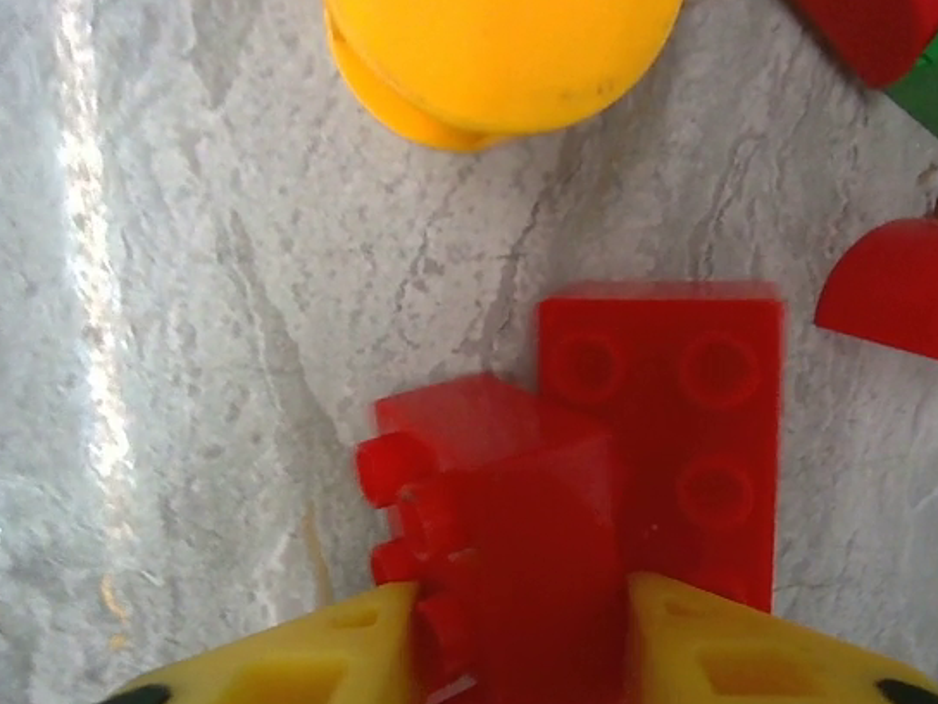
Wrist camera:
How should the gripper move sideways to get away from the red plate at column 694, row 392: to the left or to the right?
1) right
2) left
2
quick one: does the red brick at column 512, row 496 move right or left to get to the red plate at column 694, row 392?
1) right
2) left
1
